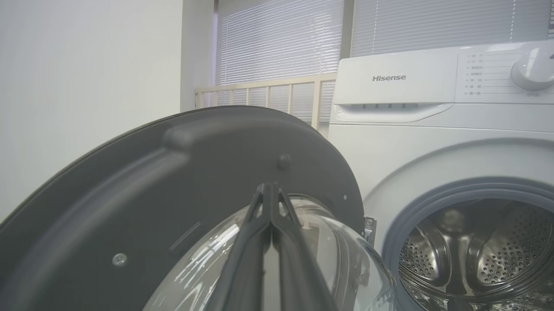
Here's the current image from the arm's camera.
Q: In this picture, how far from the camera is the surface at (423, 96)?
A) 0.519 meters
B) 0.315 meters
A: B) 0.315 meters
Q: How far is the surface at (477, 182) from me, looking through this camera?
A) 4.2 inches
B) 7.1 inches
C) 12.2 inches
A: C) 12.2 inches
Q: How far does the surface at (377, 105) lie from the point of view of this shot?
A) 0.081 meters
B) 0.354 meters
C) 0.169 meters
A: B) 0.354 meters
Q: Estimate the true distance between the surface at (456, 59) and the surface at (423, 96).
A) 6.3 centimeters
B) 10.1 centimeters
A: A) 6.3 centimeters
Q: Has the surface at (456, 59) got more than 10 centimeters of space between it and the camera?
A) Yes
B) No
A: A) Yes
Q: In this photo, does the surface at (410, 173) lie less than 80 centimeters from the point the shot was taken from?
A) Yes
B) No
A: A) Yes
